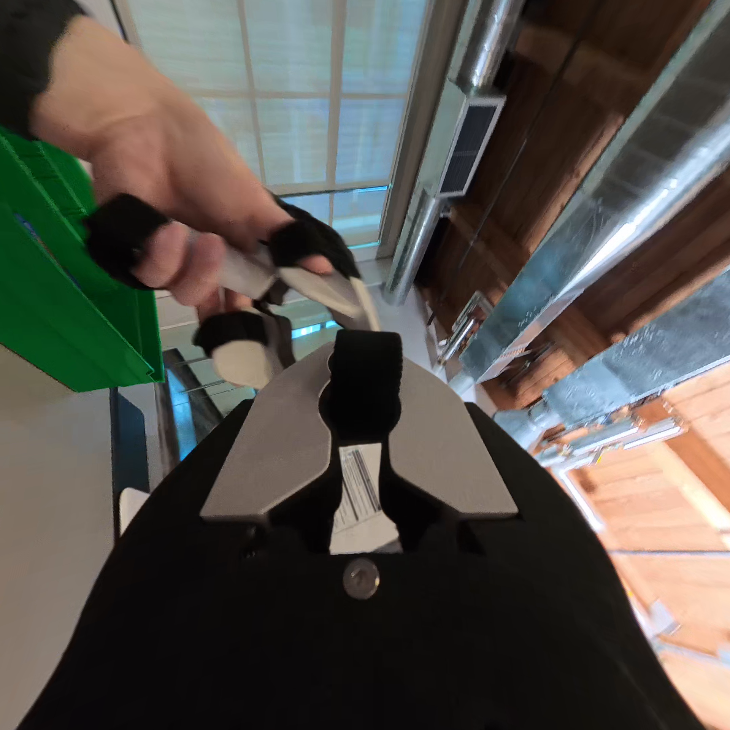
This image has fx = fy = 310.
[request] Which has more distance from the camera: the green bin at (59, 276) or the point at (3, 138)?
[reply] The farther one is the point at (3, 138).
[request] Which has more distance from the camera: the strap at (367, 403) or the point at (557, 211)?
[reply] The farther one is the point at (557, 211).
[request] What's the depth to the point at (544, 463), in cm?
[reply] Roughly 243.5cm from the viewpoint.
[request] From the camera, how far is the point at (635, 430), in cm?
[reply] Maybe 174.5cm.
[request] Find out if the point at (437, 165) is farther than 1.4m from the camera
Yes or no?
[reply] Yes
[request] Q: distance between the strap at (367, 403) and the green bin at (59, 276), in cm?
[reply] Roughly 33.2cm in a straight line.
